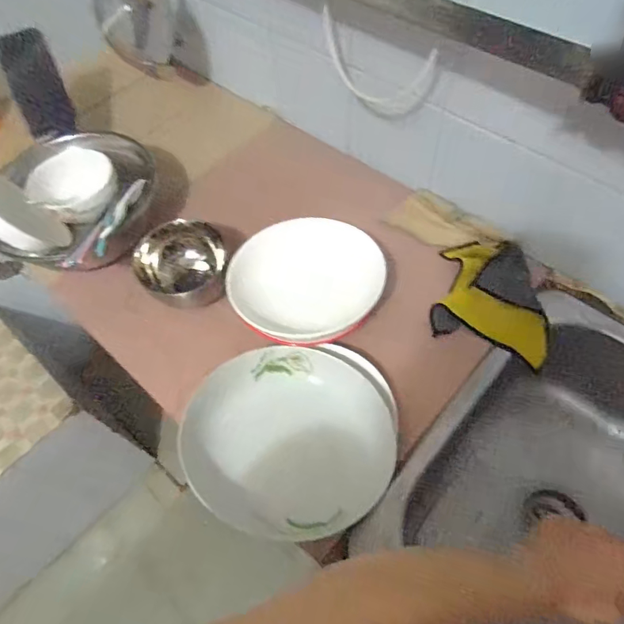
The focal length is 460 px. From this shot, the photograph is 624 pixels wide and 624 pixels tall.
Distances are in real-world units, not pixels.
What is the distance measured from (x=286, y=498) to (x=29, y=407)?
71.5cm

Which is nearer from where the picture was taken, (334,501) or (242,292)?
(334,501)

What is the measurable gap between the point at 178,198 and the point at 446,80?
38.6 cm

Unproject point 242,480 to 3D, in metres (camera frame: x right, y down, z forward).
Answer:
(-0.064, 0.156, 0.430)

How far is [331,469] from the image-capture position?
17.44 inches

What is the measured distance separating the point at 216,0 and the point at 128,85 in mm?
242

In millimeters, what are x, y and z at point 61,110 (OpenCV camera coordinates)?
(-374, -302, 691)

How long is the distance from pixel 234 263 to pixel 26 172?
339 millimetres

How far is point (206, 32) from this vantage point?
2.512 ft

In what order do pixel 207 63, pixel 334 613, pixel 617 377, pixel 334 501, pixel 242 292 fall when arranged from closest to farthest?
pixel 334 613, pixel 334 501, pixel 242 292, pixel 617 377, pixel 207 63

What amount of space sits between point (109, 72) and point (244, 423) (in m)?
0.738

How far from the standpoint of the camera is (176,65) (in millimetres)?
835

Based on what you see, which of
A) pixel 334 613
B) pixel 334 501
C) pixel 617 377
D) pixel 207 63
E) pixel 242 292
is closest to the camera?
pixel 334 613

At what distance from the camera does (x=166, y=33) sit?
0.785 metres

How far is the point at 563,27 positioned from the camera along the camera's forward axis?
0.378 metres

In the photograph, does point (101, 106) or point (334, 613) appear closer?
point (334, 613)

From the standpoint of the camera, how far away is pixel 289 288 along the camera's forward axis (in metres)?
0.532

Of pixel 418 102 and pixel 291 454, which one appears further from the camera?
pixel 418 102

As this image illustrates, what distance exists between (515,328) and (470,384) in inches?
3.86

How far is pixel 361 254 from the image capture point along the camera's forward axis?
21.19 inches

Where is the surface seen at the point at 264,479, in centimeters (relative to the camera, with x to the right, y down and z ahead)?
(-4.5, 15.7, 43.5)

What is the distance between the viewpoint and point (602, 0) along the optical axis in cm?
36.7

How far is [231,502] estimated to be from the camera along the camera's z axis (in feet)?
1.367
